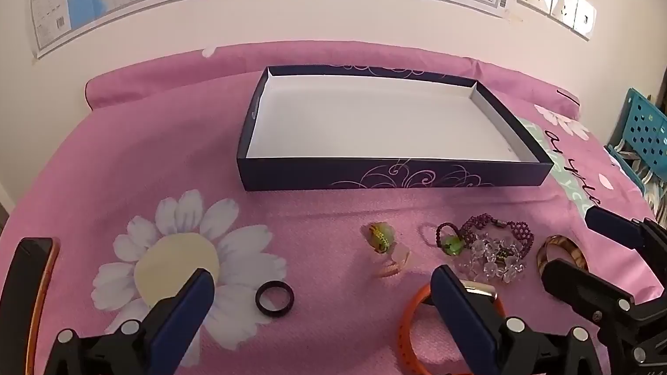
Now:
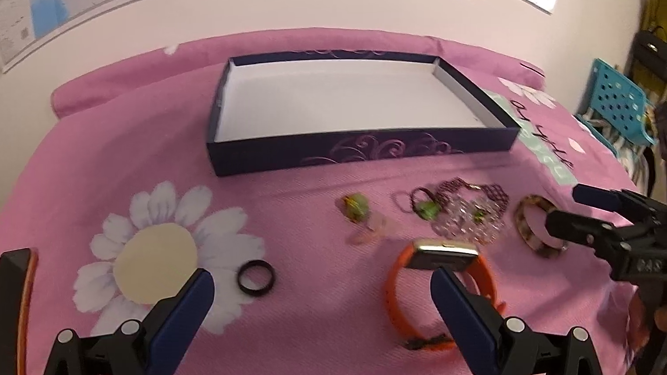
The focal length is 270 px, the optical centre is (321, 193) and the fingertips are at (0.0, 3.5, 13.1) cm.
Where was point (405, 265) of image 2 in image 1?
[423, 301]
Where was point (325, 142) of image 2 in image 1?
[357, 167]
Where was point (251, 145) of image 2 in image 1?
[282, 163]
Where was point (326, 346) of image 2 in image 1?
[334, 372]
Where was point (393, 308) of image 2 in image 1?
[405, 343]
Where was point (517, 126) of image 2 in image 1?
[549, 161]
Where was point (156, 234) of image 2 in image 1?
[180, 242]
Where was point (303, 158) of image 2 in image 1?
[334, 181]
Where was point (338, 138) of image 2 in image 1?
[370, 164]
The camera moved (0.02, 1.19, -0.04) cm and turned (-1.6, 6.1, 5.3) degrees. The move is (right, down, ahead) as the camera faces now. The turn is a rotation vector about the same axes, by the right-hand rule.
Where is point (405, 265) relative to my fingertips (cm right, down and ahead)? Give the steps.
Same point in image 1: (423, 301)
Lens distortion: too large to triangulate
Depth ≈ 14.6 cm
Right of the camera ≈ 4.8 cm
Down from the camera ≈ 4.2 cm
Offset = (right, down, depth) − fingertips = (4.8, 4.2, 14.6) − (0.0, 3.5, 13.1) = (4.8, 0.7, 1.5) cm
Between the fingers? maybe
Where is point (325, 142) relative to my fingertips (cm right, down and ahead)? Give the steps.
Same point in image 1: (357, 167)
Lens distortion: small
Without the rotation = (357, 167) rotated by (1.6, -6.1, -5.3) degrees = (325, 158)
Parallax in y = 158 − 142 = 16 px
Pixels from centre = 158 − 193 = -35 px
Depth = (focal length × move down − pixels from centre × move ahead) ÷ parallax = (270 × 1.19 − (-35) × (-0.04)) ÷ 16 = (321.3 − 1.4) ÷ 16 = 319.9 ÷ 16 = 20.0 cm
Right of the camera = (x − centre x) × depth ÷ focal length = (325 − 321) × 20.0 ÷ 270 = 0.3 cm
Down from the camera = (y − centre y) × depth ÷ focal length = (142 − 193) × 20.0 ÷ 270 = -3.8 cm
Offset = (right, down, depth) − fingertips = (0.3, -3.8, 20.0) − (0.0, 3.5, 13.1) = (0.3, -7.3, 6.9) cm
Between the fingers? no
